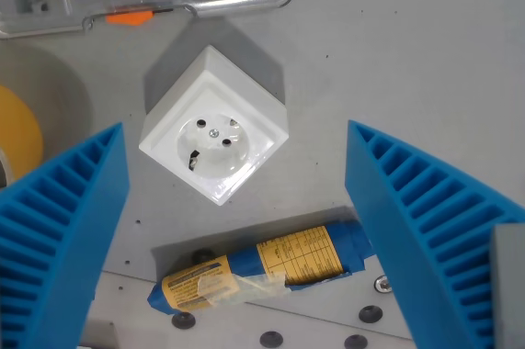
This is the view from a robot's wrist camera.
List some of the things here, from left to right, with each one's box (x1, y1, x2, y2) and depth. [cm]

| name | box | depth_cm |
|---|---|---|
| white power socket | [140, 46, 289, 206] | 31.9 |
| blue tube | [148, 221, 374, 315] | 36.4 |

